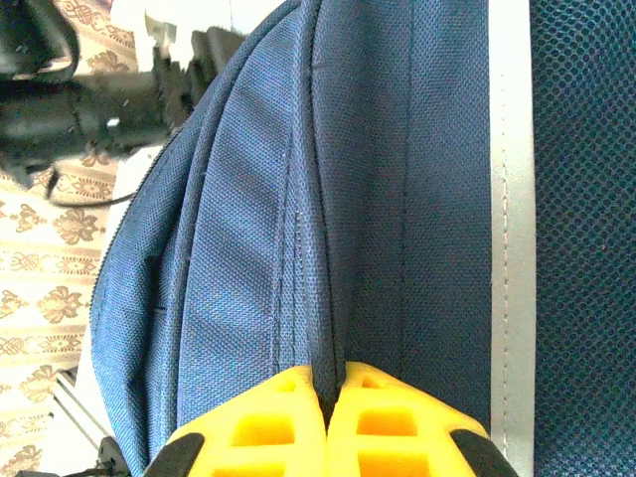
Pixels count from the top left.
- Please give distance of pixel (214, 331) from pixel (41, 191). Answer in mm. Tell me briefly.
- Going straight from pixel (214, 331) to pixel (41, 191) covers 691 millimetres.
- Distance from camera to pixel (270, 84): does it exceed 80 millimetres? Reply YES or NO.
- YES
- From the camera, how far is pixel (286, 287) in mm? Tell me briefly.
- In camera coordinates, pixel (286, 287) has a depth of 96 millimetres.
